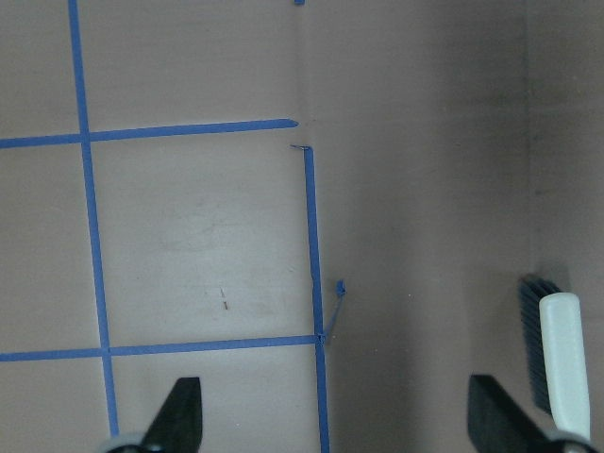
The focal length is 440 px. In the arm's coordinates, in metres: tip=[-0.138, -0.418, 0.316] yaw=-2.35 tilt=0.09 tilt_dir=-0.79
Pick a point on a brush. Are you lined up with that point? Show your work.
Brush: at (559, 354)
Where the gripper would land: (318, 274)
Offset right in the picture ≈ 0.235 m
Offset up in the picture ≈ -0.076 m
Picture right, in the arm's axes = (cos(yaw), sin(yaw)) = (cos(-2.35), sin(-2.35)) = (-0.703, -0.711)
Picture up, in the arm's axes = (-sin(yaw), cos(yaw)) = (0.711, -0.703)
Move = offset right × picture right + offset up × picture up = 0.235 × (-0.703, -0.711) + (-0.076) × (0.711, -0.703) = (-0.219, -0.114) m
Target = tip + move = (-0.138, -0.418) + (-0.219, -0.114) = (-0.357, -0.532) m
Length of the move = √((-0.219)² + (-0.114)²) = 0.247 m
Lined up (within 0.02 m)? 0.247 ≥ 0.02, so no
